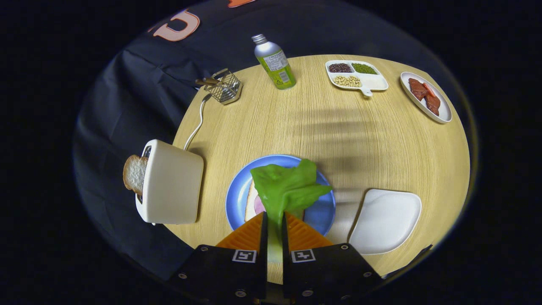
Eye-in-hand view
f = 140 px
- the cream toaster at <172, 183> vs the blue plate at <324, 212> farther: The cream toaster
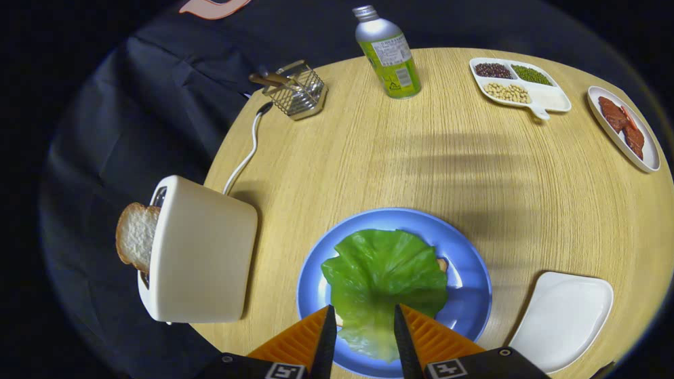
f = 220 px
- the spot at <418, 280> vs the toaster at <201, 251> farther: The toaster at <201, 251>
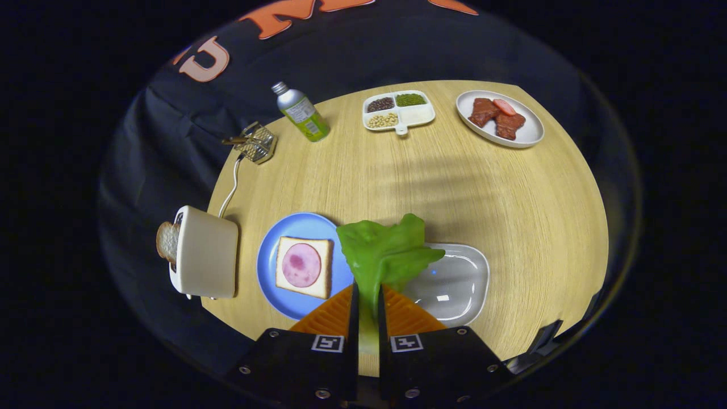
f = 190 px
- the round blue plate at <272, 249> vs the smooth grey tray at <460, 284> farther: The round blue plate
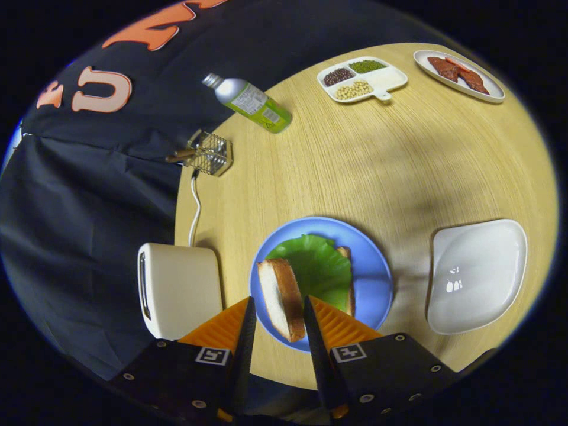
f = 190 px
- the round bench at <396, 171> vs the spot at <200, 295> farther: The spot at <200, 295>
